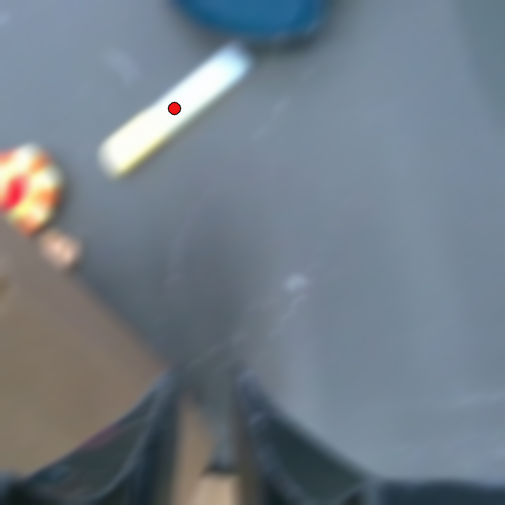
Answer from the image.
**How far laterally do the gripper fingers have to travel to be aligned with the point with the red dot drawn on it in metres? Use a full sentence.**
The left/right gap between the gripper fingers and the point with the red dot drawn on it measures 0.026 m left.

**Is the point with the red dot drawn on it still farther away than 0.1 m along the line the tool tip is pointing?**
yes

